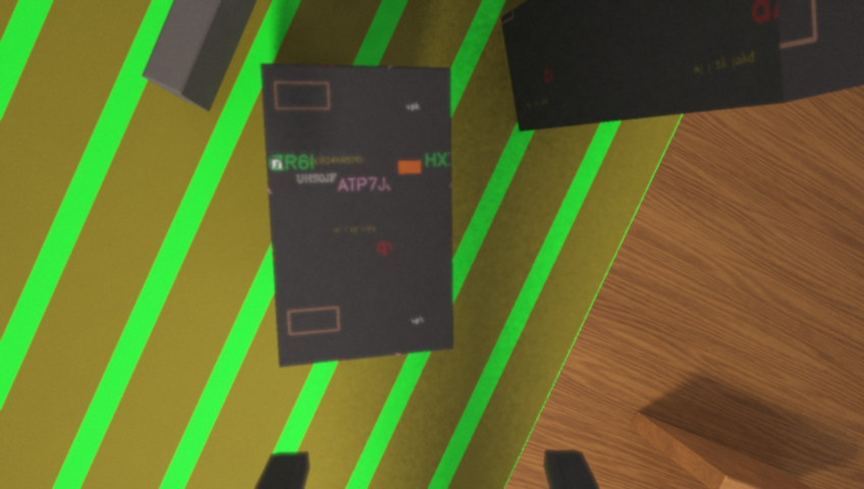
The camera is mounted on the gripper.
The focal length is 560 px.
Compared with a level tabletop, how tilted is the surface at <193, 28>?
0 deg.
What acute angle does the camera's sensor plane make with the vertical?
73 deg.
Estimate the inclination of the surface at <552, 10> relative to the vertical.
0 deg.
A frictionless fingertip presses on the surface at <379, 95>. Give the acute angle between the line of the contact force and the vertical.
0 deg.
